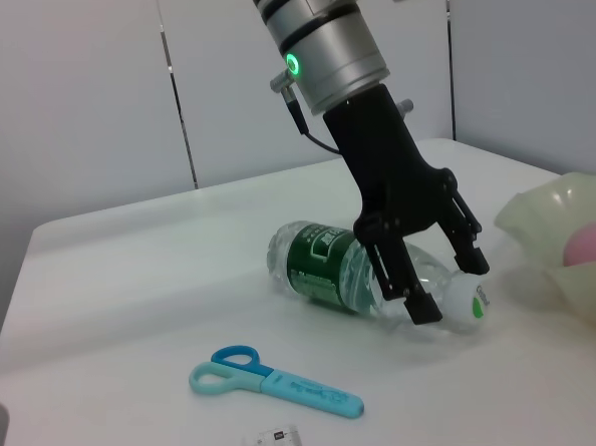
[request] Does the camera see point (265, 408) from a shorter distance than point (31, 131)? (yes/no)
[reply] yes
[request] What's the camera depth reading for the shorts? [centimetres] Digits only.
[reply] not in frame
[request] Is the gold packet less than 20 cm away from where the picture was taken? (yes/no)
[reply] no gold packet in view
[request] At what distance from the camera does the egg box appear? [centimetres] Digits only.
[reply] no egg box in this image
